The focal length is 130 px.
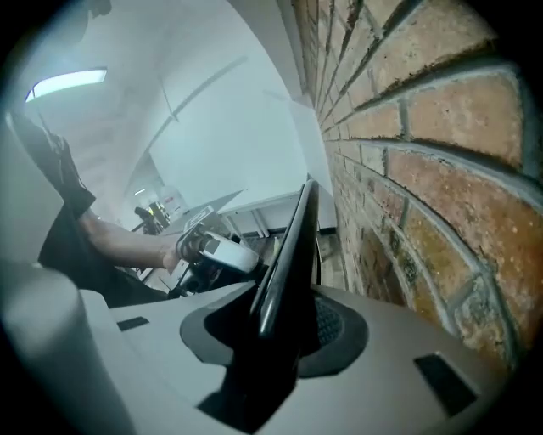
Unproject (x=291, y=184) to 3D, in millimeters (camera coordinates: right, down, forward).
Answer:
(127, -264, 954)

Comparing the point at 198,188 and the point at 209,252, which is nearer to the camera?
the point at 209,252

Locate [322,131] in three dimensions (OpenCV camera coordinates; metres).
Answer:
(0.327, -0.600, 0.742)

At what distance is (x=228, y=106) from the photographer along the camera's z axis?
1003mm

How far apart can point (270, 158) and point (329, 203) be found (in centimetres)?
74.5

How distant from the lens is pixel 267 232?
1837mm

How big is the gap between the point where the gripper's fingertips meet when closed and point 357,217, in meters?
0.381

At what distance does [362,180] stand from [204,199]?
6.419 ft

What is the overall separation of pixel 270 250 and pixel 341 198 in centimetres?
120.8

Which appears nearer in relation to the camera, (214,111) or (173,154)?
(214,111)

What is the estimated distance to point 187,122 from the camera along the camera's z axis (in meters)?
1.176

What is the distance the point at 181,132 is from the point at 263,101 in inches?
46.35

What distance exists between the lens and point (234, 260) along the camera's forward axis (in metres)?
0.127

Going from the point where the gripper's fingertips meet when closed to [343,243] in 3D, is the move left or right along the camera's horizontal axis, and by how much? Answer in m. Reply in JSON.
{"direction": "right", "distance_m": 0.497}

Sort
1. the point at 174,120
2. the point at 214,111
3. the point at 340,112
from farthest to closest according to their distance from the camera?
the point at 174,120 → the point at 214,111 → the point at 340,112

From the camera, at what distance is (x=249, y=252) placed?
0.431ft

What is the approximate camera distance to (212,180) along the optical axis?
5.056 ft

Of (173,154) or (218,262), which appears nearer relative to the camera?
(218,262)

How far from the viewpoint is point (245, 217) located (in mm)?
1791

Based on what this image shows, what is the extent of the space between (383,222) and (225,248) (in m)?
0.256

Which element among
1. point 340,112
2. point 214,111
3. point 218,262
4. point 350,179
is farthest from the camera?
point 214,111

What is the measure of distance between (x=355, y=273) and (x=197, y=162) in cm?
195.0

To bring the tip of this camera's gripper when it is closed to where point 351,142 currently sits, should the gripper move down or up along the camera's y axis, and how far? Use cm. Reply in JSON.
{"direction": "up", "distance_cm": 25.0}

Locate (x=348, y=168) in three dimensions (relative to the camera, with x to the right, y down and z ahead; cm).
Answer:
(24.4, -16.9, 37.5)

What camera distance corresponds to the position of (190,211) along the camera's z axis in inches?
71.71

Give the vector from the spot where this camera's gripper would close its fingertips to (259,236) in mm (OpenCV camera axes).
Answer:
(-233, 214, 1837)

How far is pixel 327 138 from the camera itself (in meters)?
0.657
